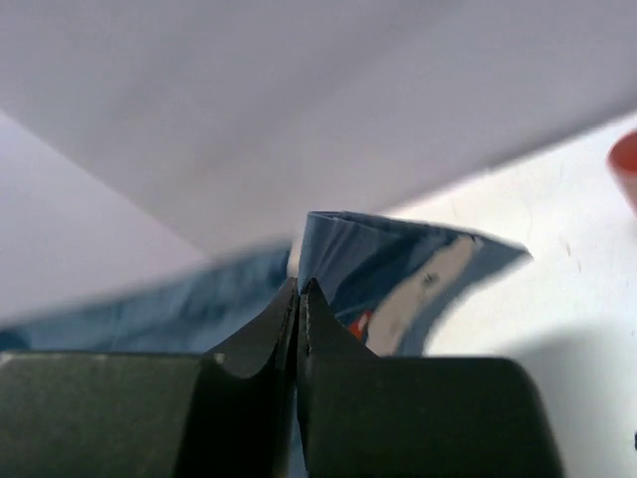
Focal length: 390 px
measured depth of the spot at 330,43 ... 64.3 cm.
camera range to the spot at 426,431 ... 3.0 cm.
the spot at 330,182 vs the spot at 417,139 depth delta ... 12.2 cm.
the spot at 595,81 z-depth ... 62.1 cm.
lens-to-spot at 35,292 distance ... 80.1 cm.
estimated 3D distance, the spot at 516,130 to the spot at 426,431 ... 79.7 cm.
